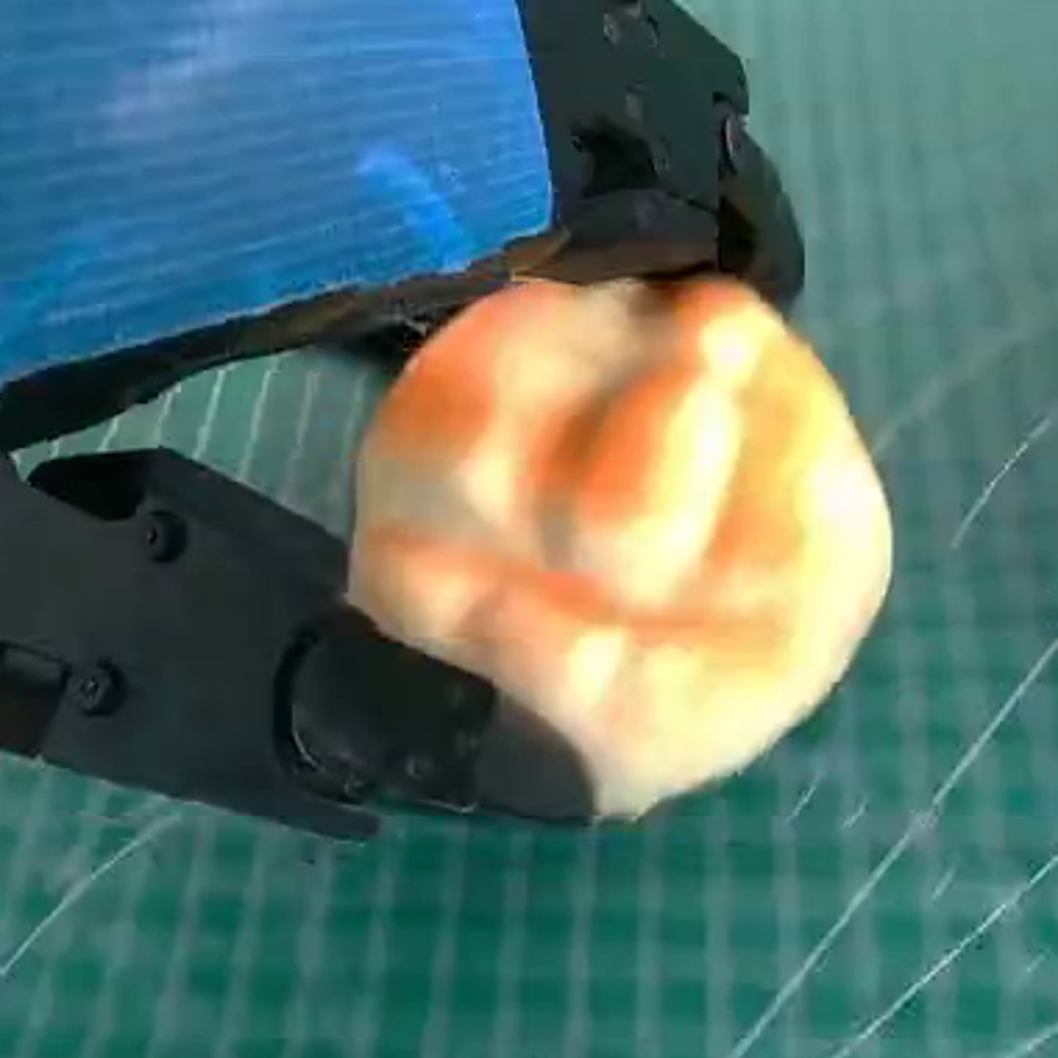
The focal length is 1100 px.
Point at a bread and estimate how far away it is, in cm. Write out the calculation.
Position in the image: (627, 519)
Endpoints: (430, 343), (832, 687)
Apparent span = sqrt((832 - 430)**2 + (687 - 343)**2) = 529 px
Actual span ~ 6.8 cm
Depth = focal length * actual span / apparent span = 1100 * 6.8 / 529 = 14.1 cm
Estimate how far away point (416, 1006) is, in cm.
15.1
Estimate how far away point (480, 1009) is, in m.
0.150
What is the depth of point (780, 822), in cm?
16.1
